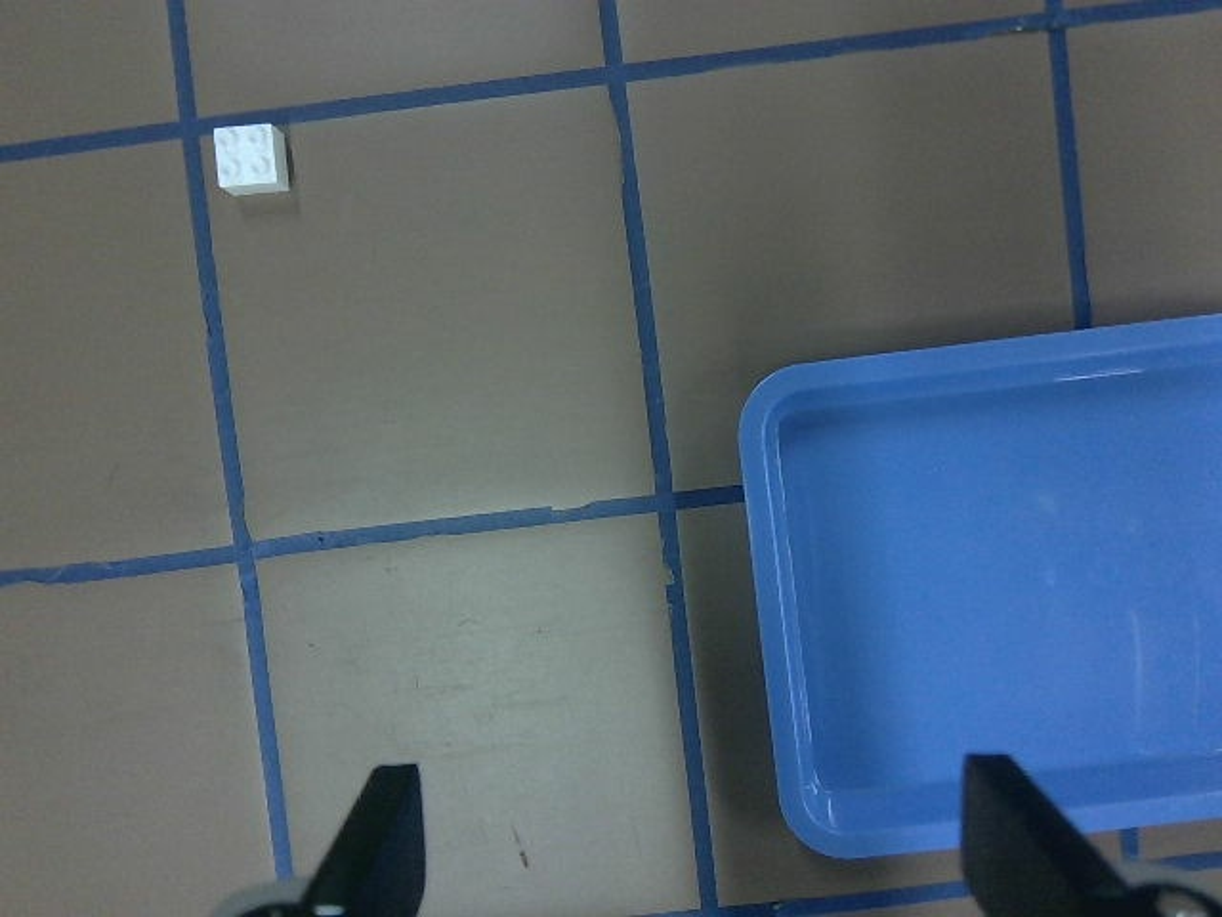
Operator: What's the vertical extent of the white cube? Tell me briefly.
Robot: It's 2.2 centimetres tall.
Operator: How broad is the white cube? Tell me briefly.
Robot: 3.6 centimetres
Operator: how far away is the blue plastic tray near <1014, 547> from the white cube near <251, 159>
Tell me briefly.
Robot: ~47.0 centimetres
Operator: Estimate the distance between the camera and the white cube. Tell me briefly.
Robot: Somewhere near 47.8 centimetres.
